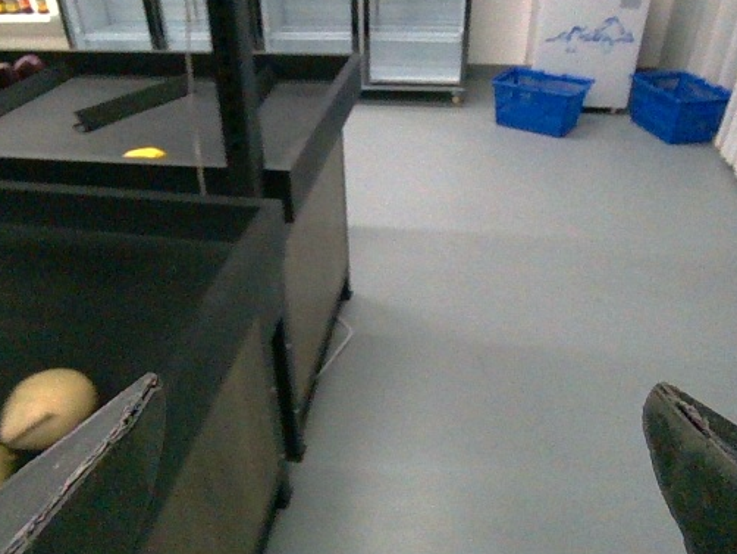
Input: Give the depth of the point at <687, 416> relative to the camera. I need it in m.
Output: 0.09 m
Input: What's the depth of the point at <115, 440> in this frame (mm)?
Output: 80 mm
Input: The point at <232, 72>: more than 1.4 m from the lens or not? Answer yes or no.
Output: no
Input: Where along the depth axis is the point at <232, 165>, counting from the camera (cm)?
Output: 91 cm
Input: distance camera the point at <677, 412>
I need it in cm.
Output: 9 cm
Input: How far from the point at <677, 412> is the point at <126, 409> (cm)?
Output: 8 cm
